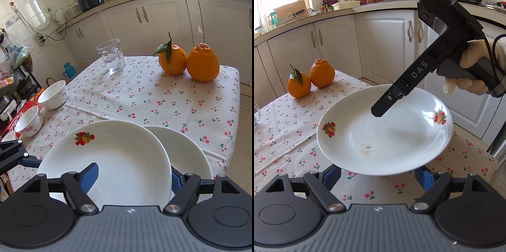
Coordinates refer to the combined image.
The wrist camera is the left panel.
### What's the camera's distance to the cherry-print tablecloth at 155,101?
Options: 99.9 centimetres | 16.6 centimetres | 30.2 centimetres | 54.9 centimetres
30.2 centimetres

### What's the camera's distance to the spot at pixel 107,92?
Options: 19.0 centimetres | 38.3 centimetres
38.3 centimetres

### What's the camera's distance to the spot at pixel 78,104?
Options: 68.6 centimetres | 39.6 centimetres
39.6 centimetres

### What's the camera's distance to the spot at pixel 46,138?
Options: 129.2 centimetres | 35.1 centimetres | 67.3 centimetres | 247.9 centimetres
35.1 centimetres

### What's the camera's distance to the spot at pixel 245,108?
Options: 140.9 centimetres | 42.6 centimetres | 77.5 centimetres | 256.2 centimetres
77.5 centimetres

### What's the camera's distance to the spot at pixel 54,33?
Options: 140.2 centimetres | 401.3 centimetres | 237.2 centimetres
140.2 centimetres

